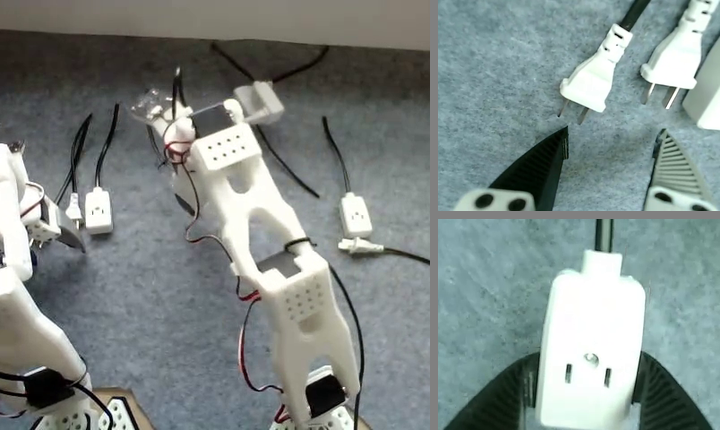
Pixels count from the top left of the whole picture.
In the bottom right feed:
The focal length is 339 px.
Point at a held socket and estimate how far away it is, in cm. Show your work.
Location: (589, 315)
Opposite edges: (542, 335), (641, 346)
Size in pixels = sqrt((641 - 542)**2 + (346 - 335)**2) = 100 px
Real size ~ 3.3 cm
Depth = focal length * real size / size in pixels = 339 * 3.3 / 100 = 11.2 cm
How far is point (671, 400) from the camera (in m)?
0.100
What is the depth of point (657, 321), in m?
0.175
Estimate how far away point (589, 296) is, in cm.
11.0
